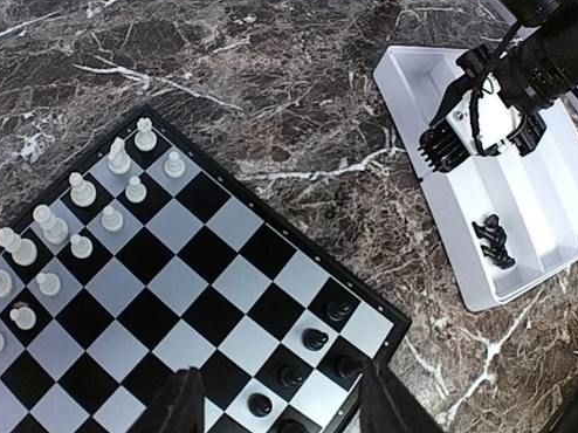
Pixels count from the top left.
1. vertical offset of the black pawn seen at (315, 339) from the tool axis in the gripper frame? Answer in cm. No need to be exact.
down: 13
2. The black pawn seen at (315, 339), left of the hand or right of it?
right
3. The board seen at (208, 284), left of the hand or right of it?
left
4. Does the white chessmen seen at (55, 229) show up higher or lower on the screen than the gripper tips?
higher
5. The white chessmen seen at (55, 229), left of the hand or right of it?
left
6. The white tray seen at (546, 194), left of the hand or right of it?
right
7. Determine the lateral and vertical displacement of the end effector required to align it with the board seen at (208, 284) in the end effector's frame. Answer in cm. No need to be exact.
left: 5, then down: 10
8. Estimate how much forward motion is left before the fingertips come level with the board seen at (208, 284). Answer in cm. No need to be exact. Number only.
15
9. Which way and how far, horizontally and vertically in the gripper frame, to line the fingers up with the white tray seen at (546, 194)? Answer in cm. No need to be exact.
right: 31, then down: 9
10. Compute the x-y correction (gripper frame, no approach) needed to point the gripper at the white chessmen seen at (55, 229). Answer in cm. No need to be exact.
left: 16, then down: 5
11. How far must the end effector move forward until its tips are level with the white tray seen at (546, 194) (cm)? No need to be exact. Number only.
28
